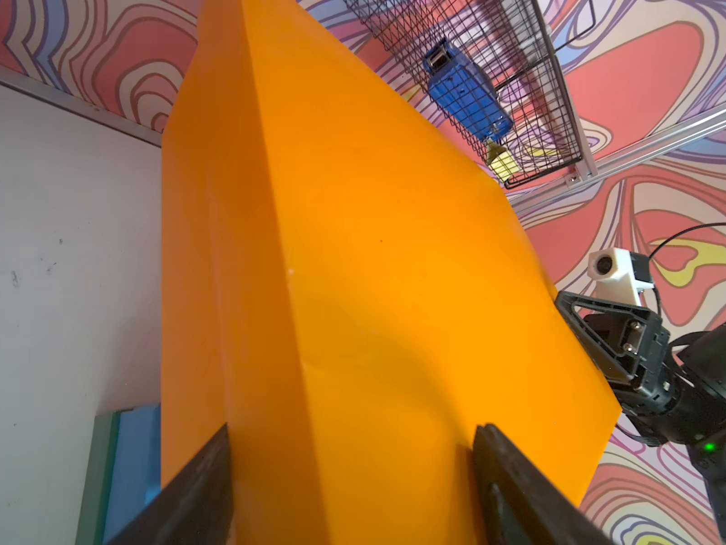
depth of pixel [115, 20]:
331 millimeters.
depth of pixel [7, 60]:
340 millimeters.
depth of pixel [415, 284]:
122 millimeters.
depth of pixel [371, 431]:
80 millimeters.
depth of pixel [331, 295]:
89 millimeters.
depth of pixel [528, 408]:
140 millimeters.
